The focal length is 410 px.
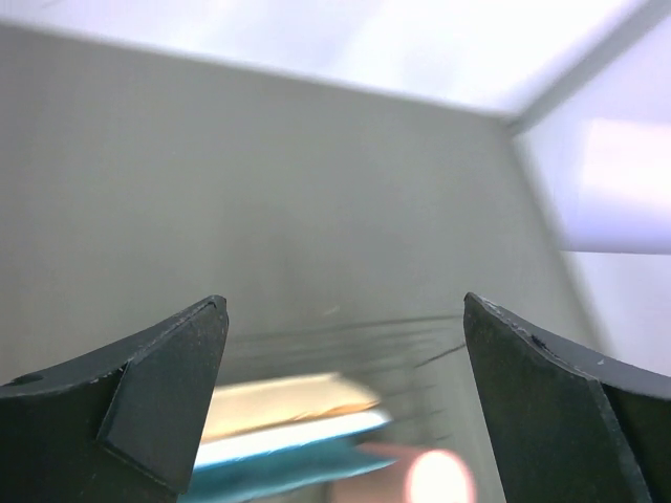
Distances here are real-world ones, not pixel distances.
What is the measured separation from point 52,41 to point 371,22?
1.412 feet

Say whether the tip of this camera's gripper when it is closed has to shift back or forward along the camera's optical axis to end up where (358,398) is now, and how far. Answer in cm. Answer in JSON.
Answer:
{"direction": "forward", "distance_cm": 15.2}

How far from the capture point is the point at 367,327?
534mm

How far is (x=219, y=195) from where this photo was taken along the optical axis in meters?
0.526

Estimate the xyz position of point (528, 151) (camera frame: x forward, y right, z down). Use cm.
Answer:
(89.4, 41.3, -22.1)

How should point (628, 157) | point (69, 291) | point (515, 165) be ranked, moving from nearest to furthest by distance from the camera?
1. point (69, 291)
2. point (628, 157)
3. point (515, 165)

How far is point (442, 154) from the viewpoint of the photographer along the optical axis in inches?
29.42

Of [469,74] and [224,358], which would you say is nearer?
[224,358]

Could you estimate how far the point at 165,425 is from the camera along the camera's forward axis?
0.100 metres

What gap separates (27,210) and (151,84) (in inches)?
9.23

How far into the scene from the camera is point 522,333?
0.102 metres

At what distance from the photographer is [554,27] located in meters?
0.691

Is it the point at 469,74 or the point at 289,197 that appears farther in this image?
the point at 469,74

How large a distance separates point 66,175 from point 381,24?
0.478 meters

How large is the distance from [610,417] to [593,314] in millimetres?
798

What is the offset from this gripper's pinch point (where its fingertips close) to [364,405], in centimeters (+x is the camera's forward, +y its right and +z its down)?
(14.8, 1.6, 9.2)

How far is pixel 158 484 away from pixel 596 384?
0.321ft

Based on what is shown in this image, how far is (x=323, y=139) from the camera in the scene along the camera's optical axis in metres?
0.639

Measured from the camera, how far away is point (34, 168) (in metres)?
0.445

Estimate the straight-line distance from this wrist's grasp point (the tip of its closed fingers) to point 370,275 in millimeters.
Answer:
424

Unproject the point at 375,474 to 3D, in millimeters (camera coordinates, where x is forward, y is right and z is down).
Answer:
(368, 32, 201)

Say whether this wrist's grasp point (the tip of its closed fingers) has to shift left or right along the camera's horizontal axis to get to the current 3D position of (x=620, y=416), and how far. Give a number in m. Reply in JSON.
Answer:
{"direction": "right", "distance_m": 0.043}

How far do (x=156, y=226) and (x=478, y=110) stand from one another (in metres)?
0.686

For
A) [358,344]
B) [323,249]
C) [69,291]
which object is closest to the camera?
[69,291]

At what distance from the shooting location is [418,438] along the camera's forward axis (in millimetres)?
499

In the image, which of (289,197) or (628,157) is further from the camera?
(628,157)

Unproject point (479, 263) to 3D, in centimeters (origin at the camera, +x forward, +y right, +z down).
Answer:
(66.8, 22.7, 1.9)
